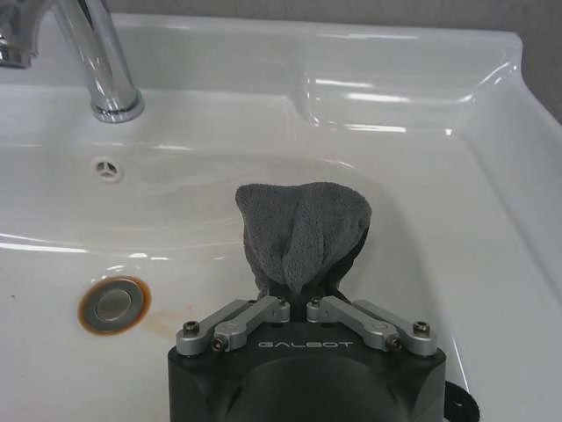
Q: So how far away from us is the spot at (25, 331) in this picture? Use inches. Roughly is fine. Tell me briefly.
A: About 13 in.
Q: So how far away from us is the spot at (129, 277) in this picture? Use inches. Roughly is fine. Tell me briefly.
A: About 14 in.
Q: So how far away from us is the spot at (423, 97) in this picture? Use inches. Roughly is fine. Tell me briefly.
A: About 14 in.
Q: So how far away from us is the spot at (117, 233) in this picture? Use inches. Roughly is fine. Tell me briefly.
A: About 14 in.
